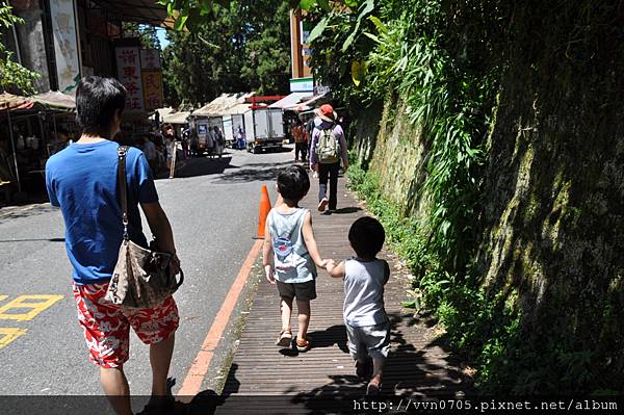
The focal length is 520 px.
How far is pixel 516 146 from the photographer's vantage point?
162 inches

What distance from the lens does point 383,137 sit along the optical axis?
11.2 m

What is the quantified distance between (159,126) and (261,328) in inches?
1342

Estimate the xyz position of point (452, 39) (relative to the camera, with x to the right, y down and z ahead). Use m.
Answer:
(1.44, -1.72, 5.34)

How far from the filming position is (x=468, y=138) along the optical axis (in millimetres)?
4758

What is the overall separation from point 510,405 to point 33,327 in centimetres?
452

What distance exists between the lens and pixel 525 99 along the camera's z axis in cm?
405

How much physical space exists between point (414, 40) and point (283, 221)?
2796mm

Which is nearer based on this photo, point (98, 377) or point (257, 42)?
point (98, 377)

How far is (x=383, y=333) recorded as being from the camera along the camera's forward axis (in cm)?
346

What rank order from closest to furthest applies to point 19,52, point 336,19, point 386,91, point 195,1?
point 195,1, point 336,19, point 386,91, point 19,52

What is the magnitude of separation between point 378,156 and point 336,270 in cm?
839

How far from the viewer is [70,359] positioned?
450 centimetres

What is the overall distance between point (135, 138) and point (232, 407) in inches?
814

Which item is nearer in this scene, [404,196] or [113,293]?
[113,293]

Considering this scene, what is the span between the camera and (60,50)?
62.6 feet

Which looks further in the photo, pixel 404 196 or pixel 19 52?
pixel 19 52

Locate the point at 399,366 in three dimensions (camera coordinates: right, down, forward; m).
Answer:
(0.66, 1.19, 3.92)

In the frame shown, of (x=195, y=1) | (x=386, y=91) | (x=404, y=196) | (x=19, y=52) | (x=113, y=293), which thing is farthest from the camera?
(x=19, y=52)

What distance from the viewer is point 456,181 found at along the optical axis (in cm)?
475

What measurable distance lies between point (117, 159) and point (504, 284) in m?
2.77

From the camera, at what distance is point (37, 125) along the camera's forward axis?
18625 millimetres

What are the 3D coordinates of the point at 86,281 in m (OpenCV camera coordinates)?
(-1.23, 0.40, 2.86)
